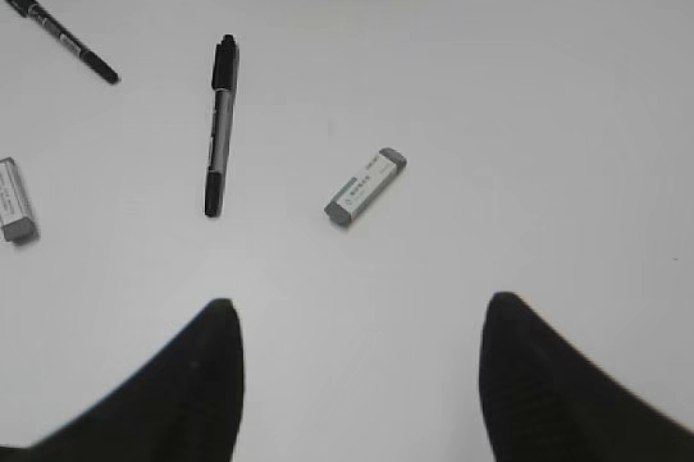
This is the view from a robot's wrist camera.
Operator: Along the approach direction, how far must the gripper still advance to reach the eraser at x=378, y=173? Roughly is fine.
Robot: 10 in.
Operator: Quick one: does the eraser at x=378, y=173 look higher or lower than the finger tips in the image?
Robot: Higher.
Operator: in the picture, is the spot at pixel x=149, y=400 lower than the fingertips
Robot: Yes.
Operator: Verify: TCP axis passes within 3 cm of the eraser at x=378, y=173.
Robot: No.
